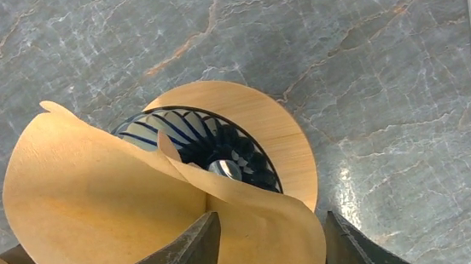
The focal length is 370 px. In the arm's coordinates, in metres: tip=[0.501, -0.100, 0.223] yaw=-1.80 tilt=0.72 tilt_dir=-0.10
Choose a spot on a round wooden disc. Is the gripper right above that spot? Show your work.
Round wooden disc: at (239, 103)
Going straight down, the gripper lands at: (285, 188)
Offset right in the image ≈ -0.026 m
Offset up in the image ≈ 0.048 m
Image right, in the arm's axes = (cos(yaw), sin(yaw)) = (cos(-1.80), sin(-1.80)) = (-0.227, -0.974)
Image up, in the arm's axes = (-sin(yaw), cos(yaw)) = (0.974, -0.227)
Move = offset right × image right + offset up × image up = -0.026 × (-0.227, -0.974) + 0.048 × (0.974, -0.227) = (0.053, 0.014) m
New position = tip + move = (0.501, -0.100) + (0.053, 0.014) = (0.554, -0.086) m
Length of the move = √(0.053² + 0.014²) = 0.055 m
Lined up (within 0.02 m)? 0.055 ≥ 0.02, so no
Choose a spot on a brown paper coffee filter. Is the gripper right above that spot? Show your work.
Brown paper coffee filter: at (103, 199)
Going straight down, the gripper lands at: (285, 188)
Offset right in the image ≈ -0.072 m
Offset up in the image ≈ 0.007 m, after correcting for the viewing angle (in raw pixels, the point is below the landing spot)
Image right, in the arm's axes = (cos(yaw), sin(yaw)) = (cos(-1.80), sin(-1.80)) = (-0.227, -0.974)
Image up, in the arm's axes = (-sin(yaw), cos(yaw)) = (0.974, -0.227)
Move = offset right × image right + offset up × image up = -0.072 × (-0.227, -0.974) + 0.007 × (0.974, -0.227) = (0.023, 0.069) m
New position = tip + move = (0.501, -0.100) + (0.023, 0.069) = (0.524, -0.031) m
Length of the move = √(0.023² + 0.069²) = 0.073 m
Lined up (within 0.02 m)? 0.073 ≥ 0.02, so no
